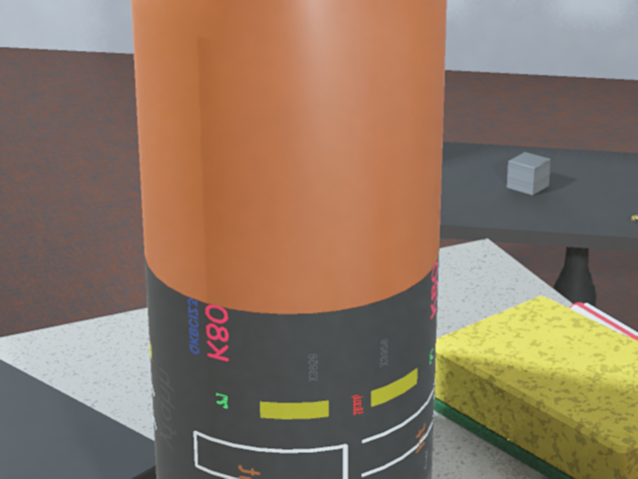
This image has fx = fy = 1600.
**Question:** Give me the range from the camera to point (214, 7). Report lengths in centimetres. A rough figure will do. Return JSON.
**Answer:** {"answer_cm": 41}

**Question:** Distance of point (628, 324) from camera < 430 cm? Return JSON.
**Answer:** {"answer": true}

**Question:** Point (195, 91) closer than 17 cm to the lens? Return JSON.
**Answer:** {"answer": false}

